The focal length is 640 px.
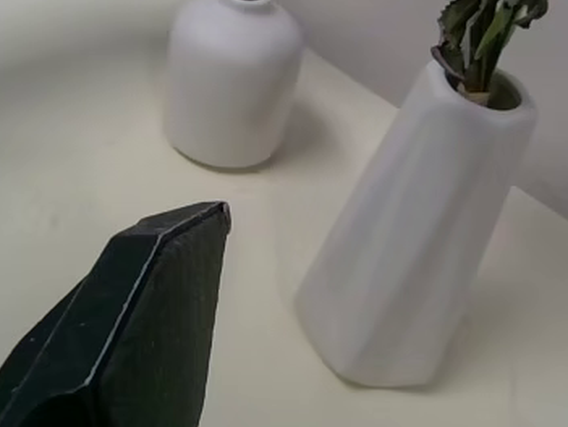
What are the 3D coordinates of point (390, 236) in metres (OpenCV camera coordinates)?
(0.044, 0.009, 0.258)

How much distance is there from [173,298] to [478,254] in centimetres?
20.6

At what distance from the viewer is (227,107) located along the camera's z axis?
13.87 inches

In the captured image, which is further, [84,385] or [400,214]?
[400,214]

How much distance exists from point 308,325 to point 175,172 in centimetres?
12.7

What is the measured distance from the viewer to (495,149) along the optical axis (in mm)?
229

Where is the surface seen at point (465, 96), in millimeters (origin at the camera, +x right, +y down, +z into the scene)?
(66, -43, 225)

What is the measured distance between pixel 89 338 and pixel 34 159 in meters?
0.32

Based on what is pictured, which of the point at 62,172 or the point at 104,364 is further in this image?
the point at 62,172

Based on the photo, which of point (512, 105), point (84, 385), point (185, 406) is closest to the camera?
point (84, 385)

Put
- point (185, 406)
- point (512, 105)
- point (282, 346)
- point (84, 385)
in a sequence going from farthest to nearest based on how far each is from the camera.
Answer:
point (282, 346)
point (512, 105)
point (185, 406)
point (84, 385)

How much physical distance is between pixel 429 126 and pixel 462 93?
1.8 cm

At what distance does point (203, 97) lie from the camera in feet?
1.15

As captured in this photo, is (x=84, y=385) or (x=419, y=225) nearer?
(x=84, y=385)

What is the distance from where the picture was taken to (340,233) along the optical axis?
28.3 cm

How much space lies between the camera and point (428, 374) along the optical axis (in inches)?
11.90

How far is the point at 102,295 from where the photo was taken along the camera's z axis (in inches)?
2.79

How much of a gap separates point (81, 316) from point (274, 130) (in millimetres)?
317

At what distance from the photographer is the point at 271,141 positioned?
0.39m

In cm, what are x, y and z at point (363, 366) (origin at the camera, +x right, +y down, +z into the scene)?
(3.6, 6.9, 29.3)

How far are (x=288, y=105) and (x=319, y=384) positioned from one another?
0.16m

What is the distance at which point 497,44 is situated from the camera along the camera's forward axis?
0.20 meters

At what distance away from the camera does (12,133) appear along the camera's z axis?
0.37 metres
